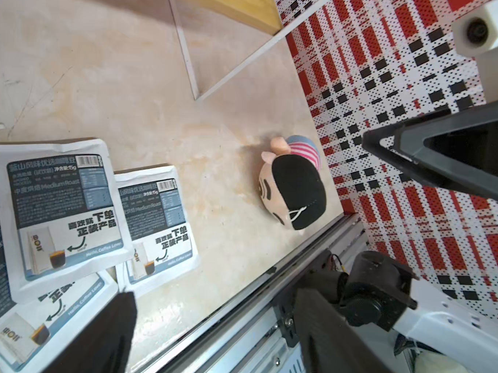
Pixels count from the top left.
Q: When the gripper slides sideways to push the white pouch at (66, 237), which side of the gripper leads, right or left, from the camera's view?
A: left
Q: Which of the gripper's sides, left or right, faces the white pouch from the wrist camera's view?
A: left
